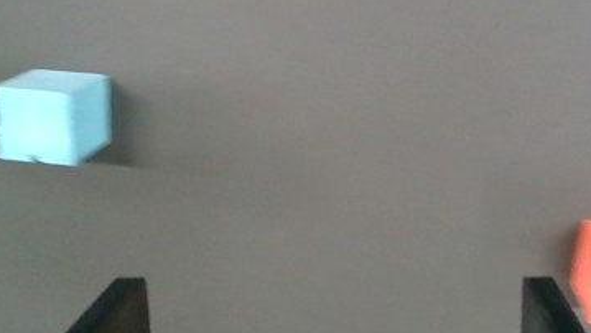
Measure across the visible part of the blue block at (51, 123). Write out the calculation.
True size ~ 7.7 cm
Opposite edges: (51, 71), (51, 164)
Size in the image = 164 - 71 = 93 px
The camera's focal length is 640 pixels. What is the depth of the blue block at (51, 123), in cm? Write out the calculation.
Depth = focal length * true size / size in the image = 640 * 7.7 / 93 = 53.0 cm
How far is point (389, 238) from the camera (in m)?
0.56
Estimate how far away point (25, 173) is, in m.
0.56
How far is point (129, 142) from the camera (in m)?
0.55
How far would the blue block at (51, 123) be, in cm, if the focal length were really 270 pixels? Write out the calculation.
Depth = focal length * true size / size in the image = 270 * 7.7 / 93 = 22.4 cm
